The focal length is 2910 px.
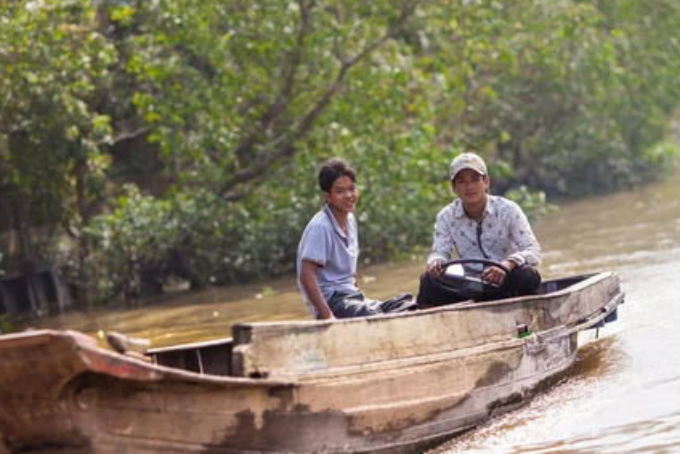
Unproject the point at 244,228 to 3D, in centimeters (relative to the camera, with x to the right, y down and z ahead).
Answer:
(-123, 2, 3740)

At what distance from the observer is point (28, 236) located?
39456 millimetres

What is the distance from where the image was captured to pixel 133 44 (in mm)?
37436

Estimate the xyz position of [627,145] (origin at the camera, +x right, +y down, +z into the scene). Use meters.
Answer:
(5.94, -1.69, 60.07)

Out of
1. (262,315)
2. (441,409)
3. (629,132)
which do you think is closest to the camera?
(441,409)

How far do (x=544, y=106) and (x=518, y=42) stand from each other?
817 cm

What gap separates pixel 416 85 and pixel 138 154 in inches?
226

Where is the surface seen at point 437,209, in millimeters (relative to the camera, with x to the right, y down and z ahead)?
(1242, -226, 37234)

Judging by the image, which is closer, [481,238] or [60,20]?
[481,238]

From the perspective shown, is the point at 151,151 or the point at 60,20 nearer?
the point at 60,20

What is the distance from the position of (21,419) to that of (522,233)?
6.56 meters

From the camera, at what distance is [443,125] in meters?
46.7

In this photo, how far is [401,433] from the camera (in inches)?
559

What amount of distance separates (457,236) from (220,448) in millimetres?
5959

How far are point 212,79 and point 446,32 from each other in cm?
364

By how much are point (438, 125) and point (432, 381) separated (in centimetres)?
3173

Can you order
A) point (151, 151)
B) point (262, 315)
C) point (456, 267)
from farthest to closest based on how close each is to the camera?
point (151, 151)
point (262, 315)
point (456, 267)

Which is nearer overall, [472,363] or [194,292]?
[472,363]

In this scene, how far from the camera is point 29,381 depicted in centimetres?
1136

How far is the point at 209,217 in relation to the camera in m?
37.3

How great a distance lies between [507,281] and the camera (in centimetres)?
1751

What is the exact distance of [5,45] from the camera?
31.5 metres

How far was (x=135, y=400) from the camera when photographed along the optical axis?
1183 centimetres
